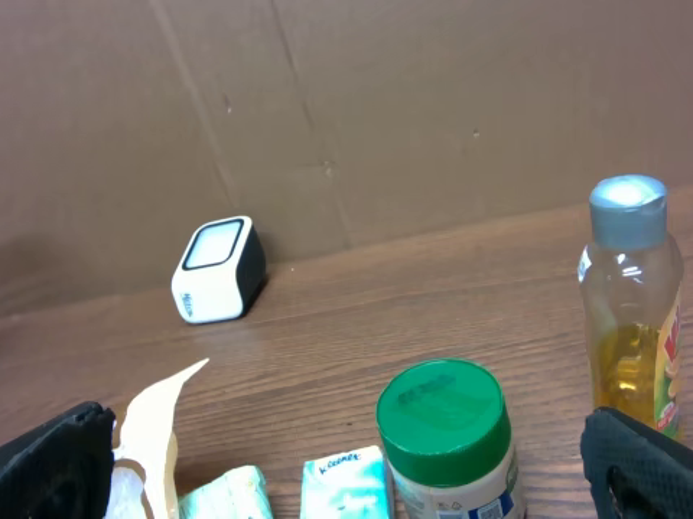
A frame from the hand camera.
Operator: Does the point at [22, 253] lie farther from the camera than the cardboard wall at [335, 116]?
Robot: yes
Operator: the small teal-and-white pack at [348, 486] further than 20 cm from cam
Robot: yes
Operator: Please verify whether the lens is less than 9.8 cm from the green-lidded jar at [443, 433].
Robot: no
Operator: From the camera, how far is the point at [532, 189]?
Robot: 57.7 cm
